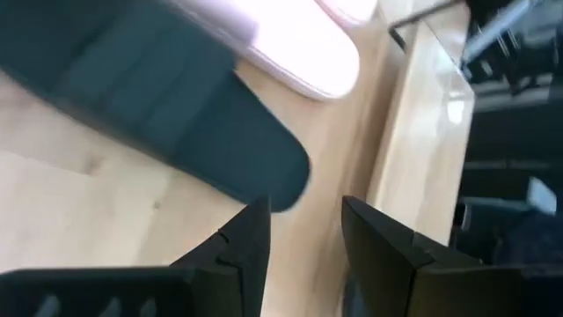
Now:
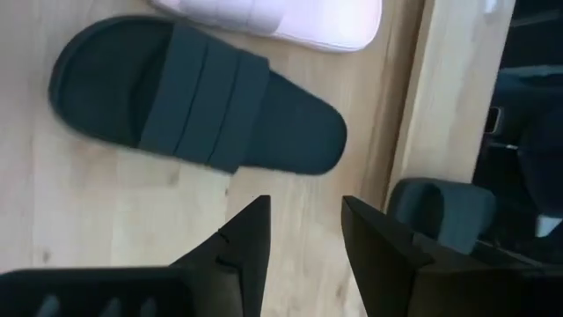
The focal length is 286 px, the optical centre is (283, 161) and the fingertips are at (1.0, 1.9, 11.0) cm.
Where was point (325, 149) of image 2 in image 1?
[285, 184]
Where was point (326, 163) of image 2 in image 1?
[285, 199]
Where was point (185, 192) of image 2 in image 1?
[103, 188]
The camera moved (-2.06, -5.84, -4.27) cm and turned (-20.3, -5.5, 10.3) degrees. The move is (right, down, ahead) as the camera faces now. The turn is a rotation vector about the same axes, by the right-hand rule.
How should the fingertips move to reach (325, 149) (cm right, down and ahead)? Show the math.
Same point in image 1: (285, 184)
Lens distortion: small
Without the rotation = (285, 184) rotated by (20.3, 5.5, -10.3) degrees = (308, 78)
Shift in y = 78 − 149 = -71 px
Pixels from centre = 78 − 161 = -83 px
Depth = (focal length × move down − pixels from centre × move ahead) ÷ shift = (286 × (-5.84) − (-83) × (-4.27)) ÷ (-71) = (-1670.24 − 354.41) ÷ (-71) = -2024.65 ÷ (-71) = 28.5 cm
Right of the camera = (x − centre x) × depth ÷ focal length = (325 − 283) × 28.5 ÷ 286 = 4.2 cm
Down from the camera = (y − centre y) × depth ÷ focal length = (149 − 161) × 28.5 ÷ 286 = -1.2 cm
From the fingertips = (right, down, depth) − fingertips = (4.2, -1.2, 28.5) − (1.0, 1.9, 11.0) = (3.2, -3.1, 17.5) cm
Between the fingers? no
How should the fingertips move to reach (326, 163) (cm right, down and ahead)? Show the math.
Same point in image 1: (285, 199)
Lens distortion: small
Without the rotation = (285, 199) rotated by (20.3, 5.5, -10.3) degrees = (311, 93)
Shift in y = 93 − 163 = -70 px
Pixels from centre = 93 − 161 = -68 px
Depth = (focal length × move down − pixels from centre × move ahead) ÷ shift = (286 × (-5.84) − (-68) × (-4.27)) ÷ (-70) = (-1670.24 − 290.36) ÷ (-70) = -1960.6 ÷ (-70) = 28.0 cm
Right of the camera = (x − centre x) × depth ÷ focal length = (326 − 283) × 28.0 ÷ 286 = 4.2 cm
Down from the camera = (y − centre y) × depth ÷ focal length = (163 − 161) × 28.0 ÷ 286 = 0.2 cm
From the fingertips = (right, down, depth) − fingertips = (4.2, 0.2, 28.0) − (1.0, 1.9, 11.0) = (3.2, -1.7, 17.0) cm
Between the fingers? no
